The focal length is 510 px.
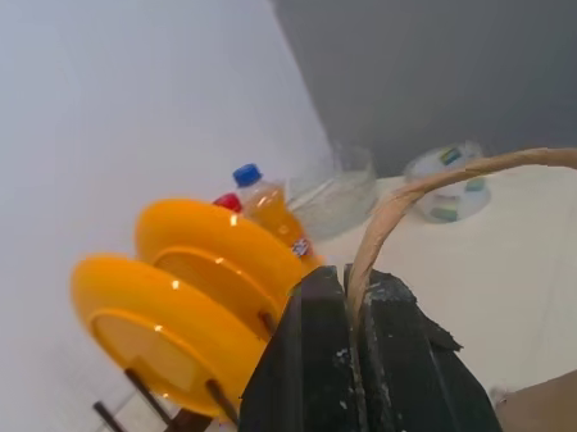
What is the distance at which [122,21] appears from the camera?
58.7cm

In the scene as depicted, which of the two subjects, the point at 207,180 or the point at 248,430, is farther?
the point at 207,180

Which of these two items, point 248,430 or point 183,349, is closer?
point 248,430

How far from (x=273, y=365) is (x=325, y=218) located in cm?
58.7

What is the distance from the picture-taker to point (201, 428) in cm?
44.1

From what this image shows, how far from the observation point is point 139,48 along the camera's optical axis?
60.2cm

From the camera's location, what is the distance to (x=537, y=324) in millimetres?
391

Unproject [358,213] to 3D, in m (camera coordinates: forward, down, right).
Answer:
(0.664, -0.003, 0.091)

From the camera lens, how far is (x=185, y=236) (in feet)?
1.251

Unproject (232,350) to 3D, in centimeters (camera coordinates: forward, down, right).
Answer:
(32.0, 8.6, -3.5)

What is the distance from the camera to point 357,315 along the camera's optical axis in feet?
0.243

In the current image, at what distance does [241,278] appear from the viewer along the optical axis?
1.224ft

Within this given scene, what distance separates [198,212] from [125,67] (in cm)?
29.5

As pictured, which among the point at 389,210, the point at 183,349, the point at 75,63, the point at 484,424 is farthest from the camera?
the point at 75,63

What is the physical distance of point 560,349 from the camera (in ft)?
1.186

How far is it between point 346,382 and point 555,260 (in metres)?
0.446

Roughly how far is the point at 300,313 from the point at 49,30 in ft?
1.807

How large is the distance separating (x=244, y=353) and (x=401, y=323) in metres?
0.264

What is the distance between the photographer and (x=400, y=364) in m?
0.064

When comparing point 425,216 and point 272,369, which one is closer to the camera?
point 272,369

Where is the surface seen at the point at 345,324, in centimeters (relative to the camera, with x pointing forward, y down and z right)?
(7.1, 1.5, 0.8)

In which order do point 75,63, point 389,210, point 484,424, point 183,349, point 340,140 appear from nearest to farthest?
point 484,424 → point 389,210 → point 183,349 → point 75,63 → point 340,140

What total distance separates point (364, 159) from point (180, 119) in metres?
0.262
